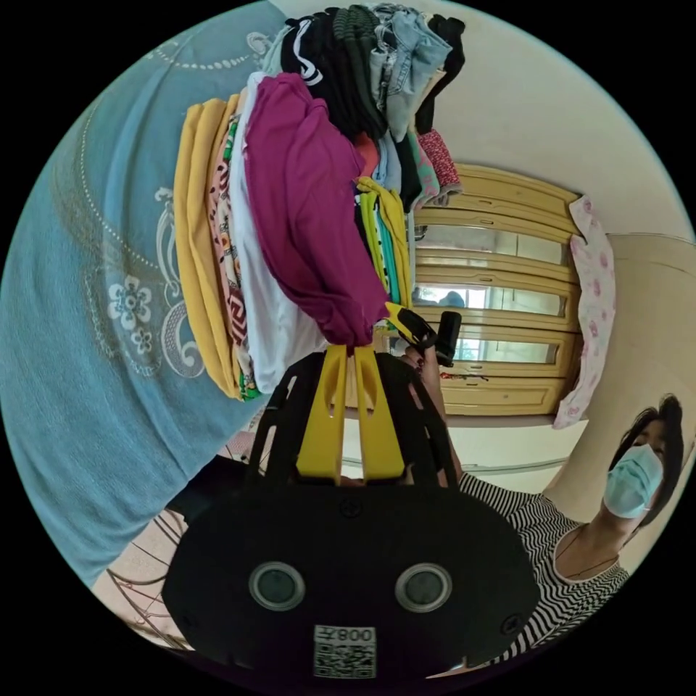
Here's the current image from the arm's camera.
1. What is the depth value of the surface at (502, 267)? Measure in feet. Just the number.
4.9
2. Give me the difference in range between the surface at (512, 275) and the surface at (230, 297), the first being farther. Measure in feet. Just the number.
4.1
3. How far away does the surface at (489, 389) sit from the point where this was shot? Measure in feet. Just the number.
6.4
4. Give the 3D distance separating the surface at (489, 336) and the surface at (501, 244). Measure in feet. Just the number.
3.0
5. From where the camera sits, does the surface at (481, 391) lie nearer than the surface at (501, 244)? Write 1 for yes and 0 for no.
0
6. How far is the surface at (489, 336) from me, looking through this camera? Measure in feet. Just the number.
5.9
